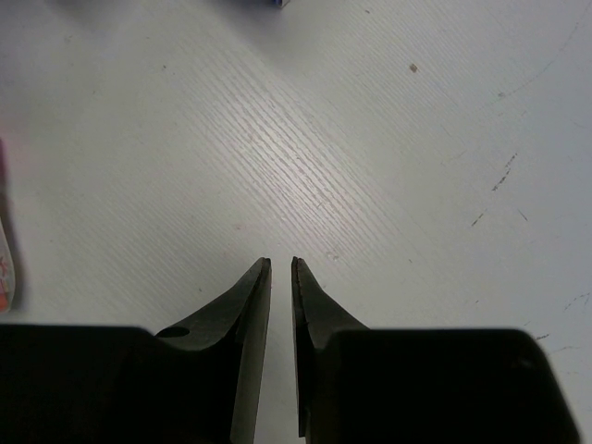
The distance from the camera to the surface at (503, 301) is 28.1 cm.
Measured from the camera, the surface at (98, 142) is 25.8 cm away.
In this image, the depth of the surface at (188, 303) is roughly 26.2 cm.
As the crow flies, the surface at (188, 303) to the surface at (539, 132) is 30.3 cm.
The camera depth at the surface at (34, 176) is 25.5 cm.
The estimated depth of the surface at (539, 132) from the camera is 28.5 cm.
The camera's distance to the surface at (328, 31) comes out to 27.3 cm.
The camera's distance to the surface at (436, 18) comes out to 27.9 cm.
